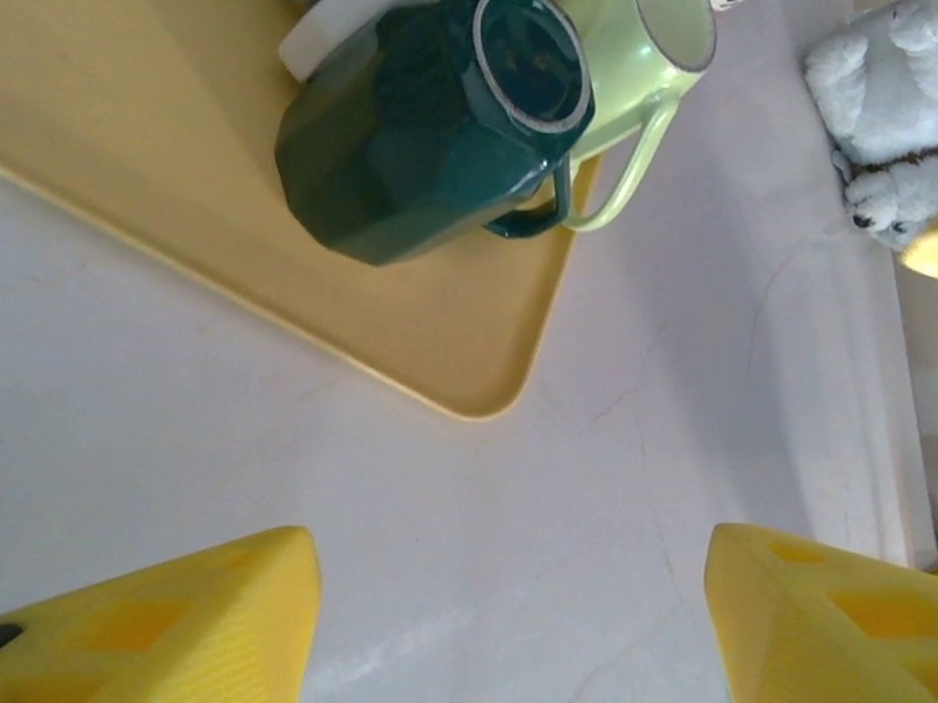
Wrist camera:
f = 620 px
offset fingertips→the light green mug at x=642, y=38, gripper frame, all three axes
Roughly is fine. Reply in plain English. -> That's 5cm right, 7cm up and 20cm forward.
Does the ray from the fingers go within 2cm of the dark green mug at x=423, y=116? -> nope
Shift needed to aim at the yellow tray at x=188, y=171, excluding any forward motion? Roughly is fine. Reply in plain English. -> Correction is 12cm left and 3cm up.
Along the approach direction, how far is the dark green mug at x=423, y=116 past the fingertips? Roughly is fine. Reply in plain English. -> The dark green mug at x=423, y=116: 12cm.
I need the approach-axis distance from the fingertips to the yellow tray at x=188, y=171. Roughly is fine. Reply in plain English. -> It's 16cm.
